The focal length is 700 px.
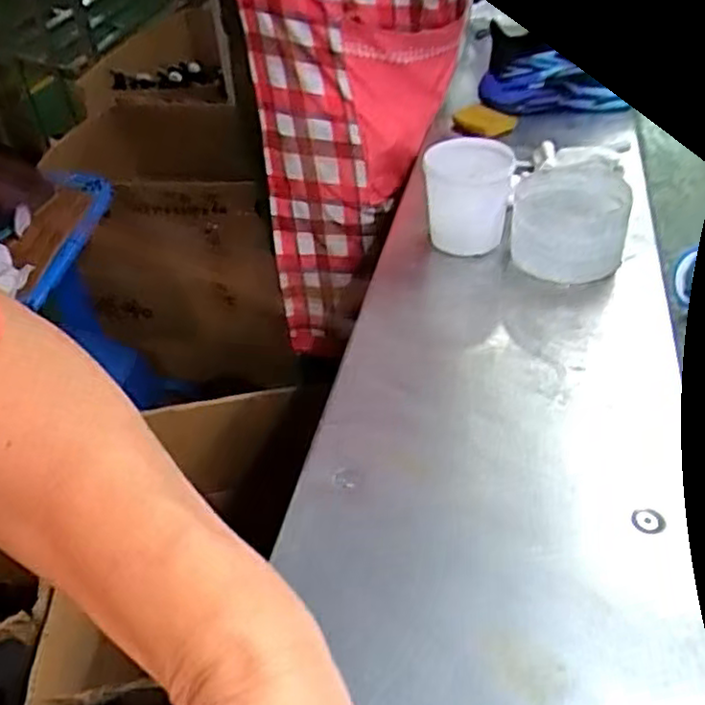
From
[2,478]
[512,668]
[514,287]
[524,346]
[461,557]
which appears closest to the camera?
[2,478]

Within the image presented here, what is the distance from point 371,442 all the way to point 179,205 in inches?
34.07

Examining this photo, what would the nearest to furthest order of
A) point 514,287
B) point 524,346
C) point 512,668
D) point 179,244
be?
1. point 512,668
2. point 524,346
3. point 514,287
4. point 179,244

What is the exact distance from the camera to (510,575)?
1.245 ft

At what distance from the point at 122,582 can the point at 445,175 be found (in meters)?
0.473

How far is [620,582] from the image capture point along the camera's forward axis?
0.370m

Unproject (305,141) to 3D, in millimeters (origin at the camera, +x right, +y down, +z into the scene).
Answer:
(-49, -218, 724)

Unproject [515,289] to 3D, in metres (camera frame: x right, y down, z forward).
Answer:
(0.135, -0.052, 0.577)

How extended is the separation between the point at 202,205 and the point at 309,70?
0.531 m

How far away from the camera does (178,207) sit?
1.209 meters

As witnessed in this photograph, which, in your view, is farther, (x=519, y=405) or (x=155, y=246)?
(x=155, y=246)

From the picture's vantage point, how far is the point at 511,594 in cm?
37.0

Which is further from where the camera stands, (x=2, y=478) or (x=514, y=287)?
(x=514, y=287)

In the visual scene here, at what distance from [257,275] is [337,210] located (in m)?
0.552

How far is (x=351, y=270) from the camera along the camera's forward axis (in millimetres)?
831

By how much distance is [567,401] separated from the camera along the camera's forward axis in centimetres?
47.7

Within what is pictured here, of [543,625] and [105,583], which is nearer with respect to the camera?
[105,583]

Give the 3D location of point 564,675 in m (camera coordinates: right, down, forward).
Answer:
(0.102, 0.155, 0.336)

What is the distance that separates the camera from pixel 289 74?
2.308ft

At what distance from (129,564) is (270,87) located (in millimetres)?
614

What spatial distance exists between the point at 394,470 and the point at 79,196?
84.7 cm

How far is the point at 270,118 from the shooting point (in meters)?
0.716

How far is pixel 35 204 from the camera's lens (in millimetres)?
1068
